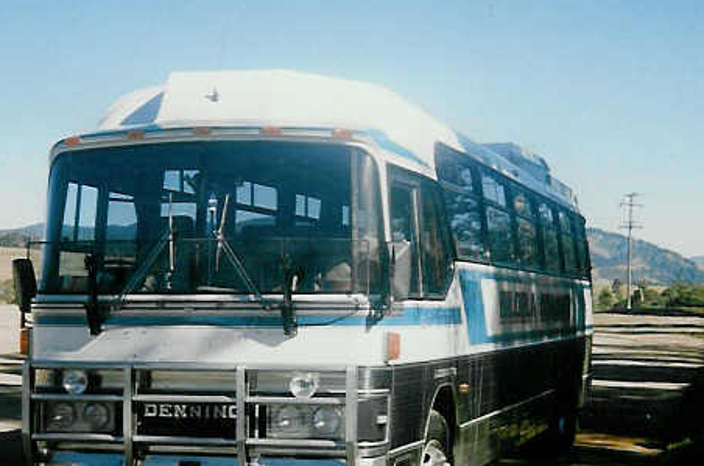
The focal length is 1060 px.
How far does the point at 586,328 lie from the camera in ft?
49.3

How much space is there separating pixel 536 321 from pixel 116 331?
578 centimetres

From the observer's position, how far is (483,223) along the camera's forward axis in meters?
9.40

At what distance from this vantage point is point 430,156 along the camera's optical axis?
8064 mm

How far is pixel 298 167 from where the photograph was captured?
274 inches

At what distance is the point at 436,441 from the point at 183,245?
8.14 ft

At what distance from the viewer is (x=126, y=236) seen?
7.18 m

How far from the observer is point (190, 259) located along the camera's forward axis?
6.94m

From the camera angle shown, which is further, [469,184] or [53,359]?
[469,184]

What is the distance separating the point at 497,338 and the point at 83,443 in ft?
13.8

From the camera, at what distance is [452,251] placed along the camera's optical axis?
830cm

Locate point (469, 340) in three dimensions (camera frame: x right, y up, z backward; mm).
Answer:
(970, -885, -8677)

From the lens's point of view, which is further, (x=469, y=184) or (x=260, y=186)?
(x=469, y=184)

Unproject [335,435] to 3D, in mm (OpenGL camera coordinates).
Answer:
(-100, -1248, -6492)

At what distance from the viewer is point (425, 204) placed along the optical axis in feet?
25.5

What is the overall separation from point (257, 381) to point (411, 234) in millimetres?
1556

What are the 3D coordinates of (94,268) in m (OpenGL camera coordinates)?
(-1.70, -0.24, -7.11)

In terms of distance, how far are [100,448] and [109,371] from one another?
0.49 m

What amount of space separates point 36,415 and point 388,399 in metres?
2.34

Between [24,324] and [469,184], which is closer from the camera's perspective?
[24,324]

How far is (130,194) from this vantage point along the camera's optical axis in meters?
7.16
